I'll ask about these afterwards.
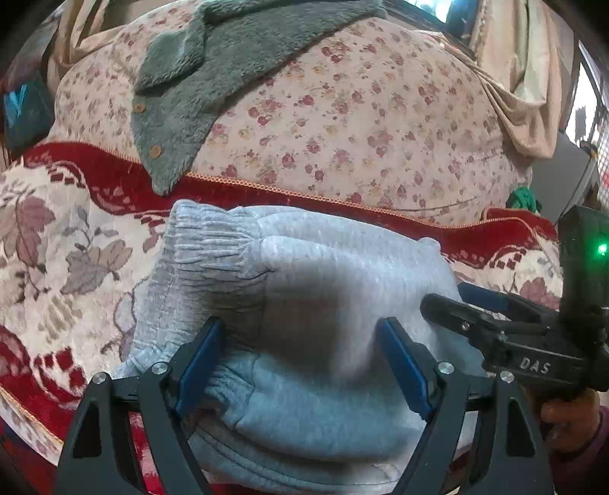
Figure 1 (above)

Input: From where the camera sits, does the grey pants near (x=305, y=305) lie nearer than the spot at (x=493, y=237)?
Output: yes
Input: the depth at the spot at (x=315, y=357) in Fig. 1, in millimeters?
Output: 120 millimeters
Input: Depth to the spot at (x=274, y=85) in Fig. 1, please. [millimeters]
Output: 395 millimeters
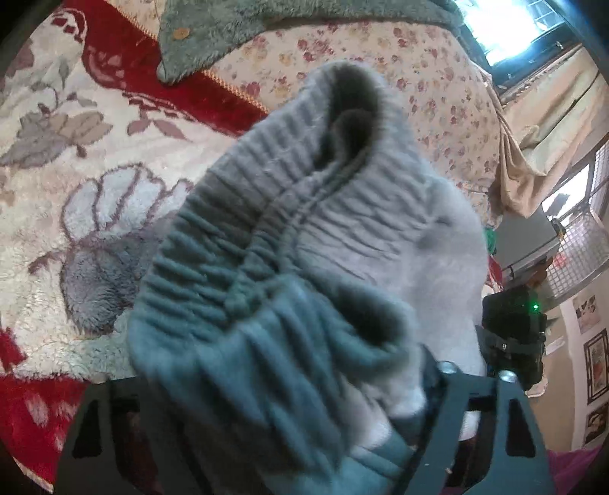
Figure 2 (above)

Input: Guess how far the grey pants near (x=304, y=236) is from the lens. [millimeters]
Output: 72 millimeters
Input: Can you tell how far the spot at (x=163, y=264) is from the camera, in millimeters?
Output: 72 millimeters
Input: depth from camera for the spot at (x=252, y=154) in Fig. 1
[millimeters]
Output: 418 millimeters
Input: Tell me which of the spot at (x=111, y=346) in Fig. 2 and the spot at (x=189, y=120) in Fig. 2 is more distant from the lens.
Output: the spot at (x=189, y=120) in Fig. 2
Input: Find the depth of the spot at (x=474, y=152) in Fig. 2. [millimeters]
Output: 525 millimeters
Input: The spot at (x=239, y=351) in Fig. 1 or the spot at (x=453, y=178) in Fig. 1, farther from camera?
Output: the spot at (x=453, y=178) in Fig. 1
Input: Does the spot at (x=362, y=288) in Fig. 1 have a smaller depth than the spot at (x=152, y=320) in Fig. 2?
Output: no
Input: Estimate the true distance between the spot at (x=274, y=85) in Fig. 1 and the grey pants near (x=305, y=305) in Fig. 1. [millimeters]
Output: 477 millimeters
